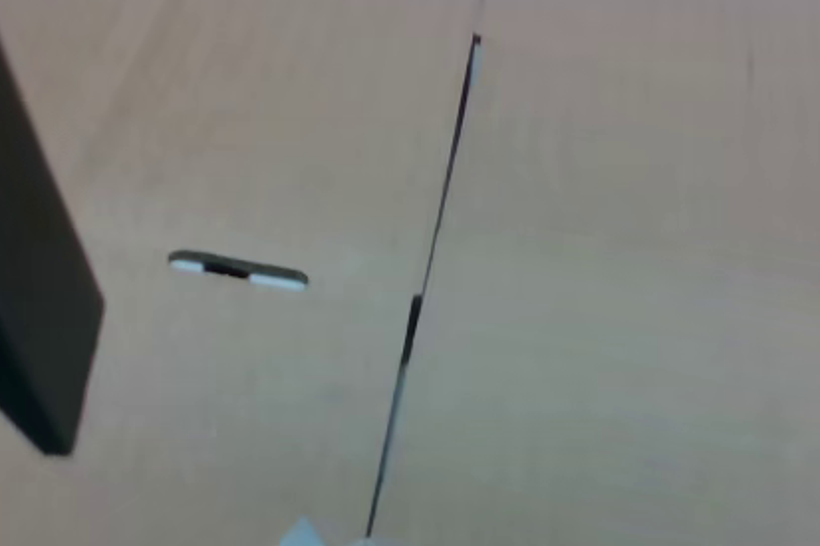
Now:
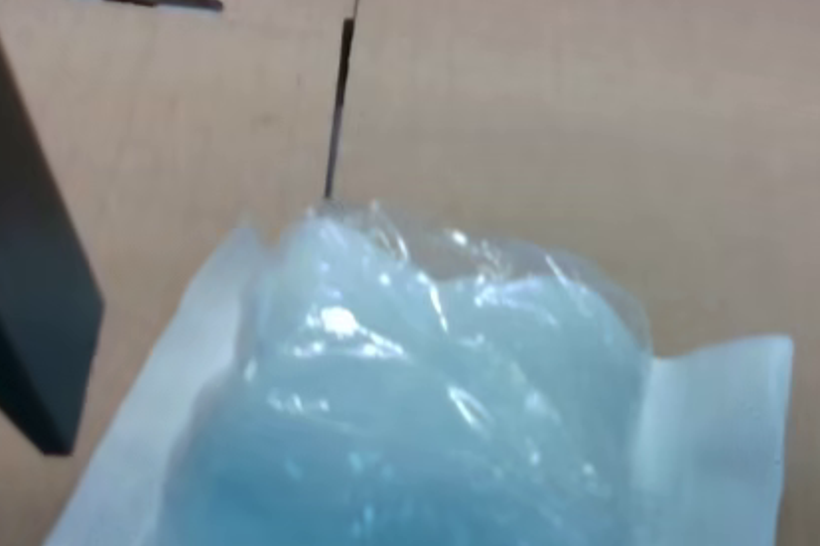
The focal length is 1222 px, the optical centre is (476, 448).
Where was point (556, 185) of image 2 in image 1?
[589, 472]
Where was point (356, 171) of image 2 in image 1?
[409, 451]
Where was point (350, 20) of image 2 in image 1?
[418, 297]
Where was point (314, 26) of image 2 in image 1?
[386, 299]
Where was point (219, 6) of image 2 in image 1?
[304, 280]
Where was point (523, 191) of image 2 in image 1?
[558, 477]
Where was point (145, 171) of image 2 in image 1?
[223, 445]
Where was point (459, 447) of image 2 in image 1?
out of view
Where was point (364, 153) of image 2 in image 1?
[418, 432]
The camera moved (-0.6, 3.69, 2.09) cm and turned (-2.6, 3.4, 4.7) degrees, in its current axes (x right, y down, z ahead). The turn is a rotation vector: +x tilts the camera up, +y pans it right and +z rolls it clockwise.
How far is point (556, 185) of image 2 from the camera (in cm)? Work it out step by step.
Match in image 1: (589, 472)
Lens distortion: small
With the camera's turn undone = (589, 472) rotated by (2.6, -3.4, -4.7) degrees = (516, 410)
Disparity in y = 410 − 185 = 225 px
Pixels from centre = 410 − 448 = -38 px
Depth = (focal length × move down − pixels from centre × move ahead) / disparity = (1222 × 3.69 − (-38) × 2.09) / 225 = (4509.18 − (-79.42)) / 225 = 4588.6 / 225 = 20.4 cm
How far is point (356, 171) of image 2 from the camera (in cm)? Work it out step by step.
Match in image 1: (409, 451)
Lens distortion: small
With the camera's turn undone = (409, 451) rotated by (2.6, -3.4, -4.7) degrees = (334, 404)
Disparity in y = 404 − 171 = 233 px
Pixels from centre = 404 − 448 = -44 px
Depth = (focal length × move down − pixels from centre × move ahead) / disparity = (1222 × 3.69 − (-44) × 2.09) / 233 = (4509.18 − (-91.96)) / 233 = 4601.14 / 233 = 19.7 cm
